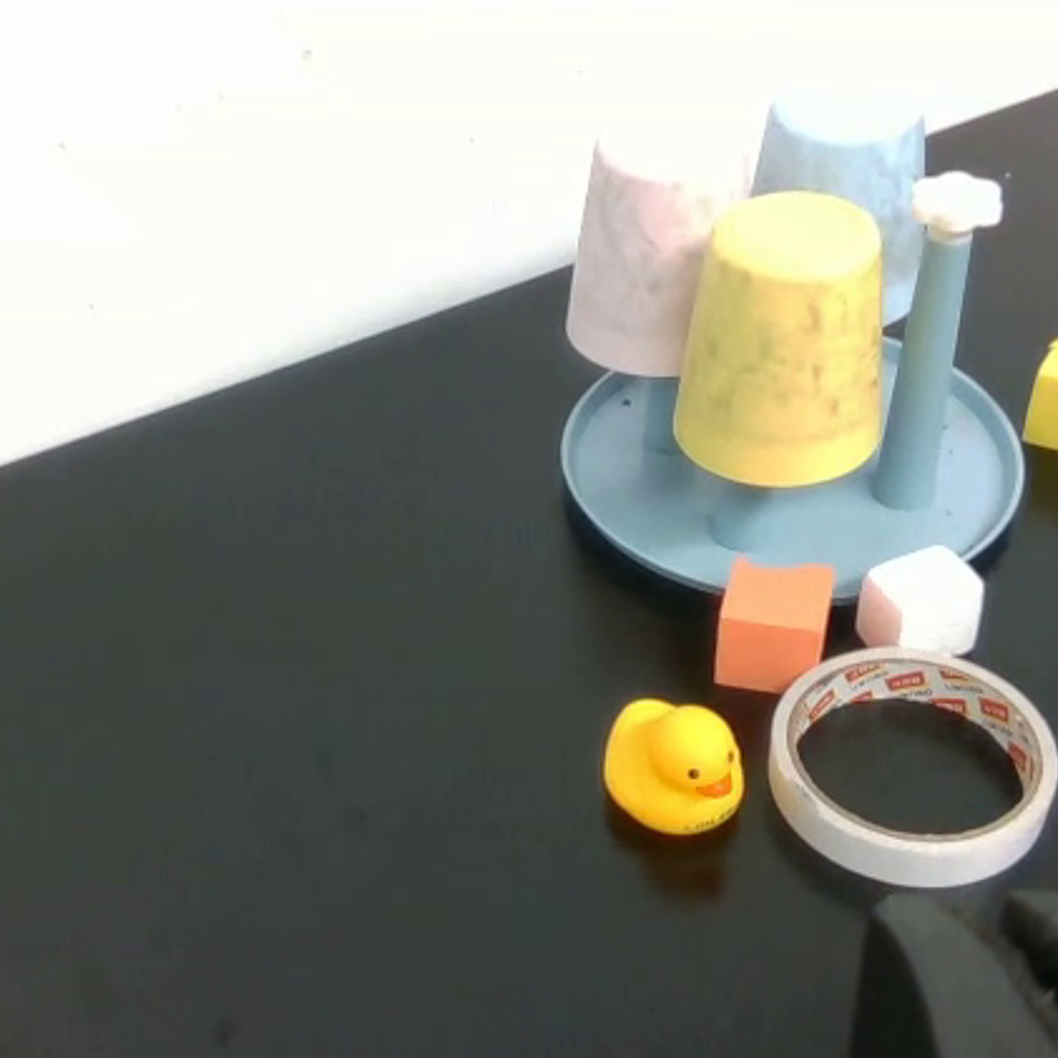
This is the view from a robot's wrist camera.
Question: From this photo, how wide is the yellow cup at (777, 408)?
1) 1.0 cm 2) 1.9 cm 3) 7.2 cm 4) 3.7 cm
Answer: 3) 7.2 cm

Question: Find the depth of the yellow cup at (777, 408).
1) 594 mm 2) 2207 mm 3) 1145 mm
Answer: 1) 594 mm

